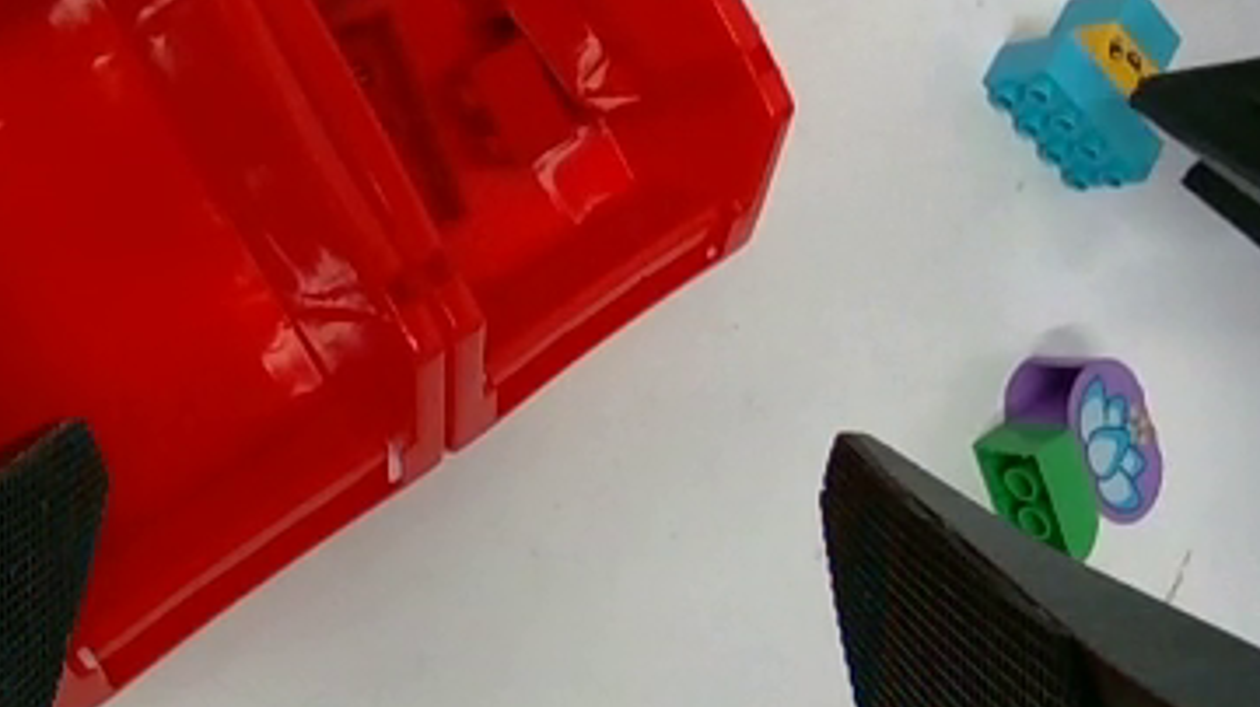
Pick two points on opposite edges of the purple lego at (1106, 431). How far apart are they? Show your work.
True size ~ 6.6 cm
Opposite edges: (1030, 358), (1161, 484)
Size in the image = sqrt((1161 - 1030)**2 + (484 - 358)**2) = 182 px
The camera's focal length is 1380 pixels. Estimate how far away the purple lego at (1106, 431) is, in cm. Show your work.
Depth = focal length * true size / size in the image = 1380 * 6.6 / 182 = 50.0 cm
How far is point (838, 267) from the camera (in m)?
0.480
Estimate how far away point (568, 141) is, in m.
0.428
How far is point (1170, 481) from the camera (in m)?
0.557
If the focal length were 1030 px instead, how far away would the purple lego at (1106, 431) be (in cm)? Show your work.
Depth = focal length * true size / size in the image = 1030 * 6.6 / 182 = 37.4 cm
